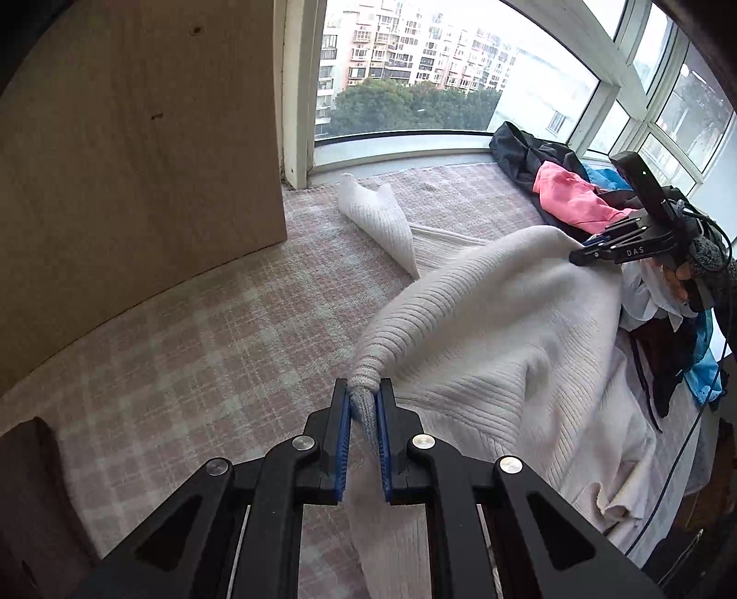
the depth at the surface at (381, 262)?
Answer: roughly 0.251 m
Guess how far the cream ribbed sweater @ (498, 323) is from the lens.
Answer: roughly 0.188 m
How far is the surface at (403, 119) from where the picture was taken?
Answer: roughly 0.338 m
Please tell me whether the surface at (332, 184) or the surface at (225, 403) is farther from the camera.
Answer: the surface at (332, 184)
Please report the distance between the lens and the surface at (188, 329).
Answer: roughly 0.192 m
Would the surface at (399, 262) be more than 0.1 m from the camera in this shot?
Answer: yes
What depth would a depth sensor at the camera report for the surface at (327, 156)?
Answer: roughly 0.306 m
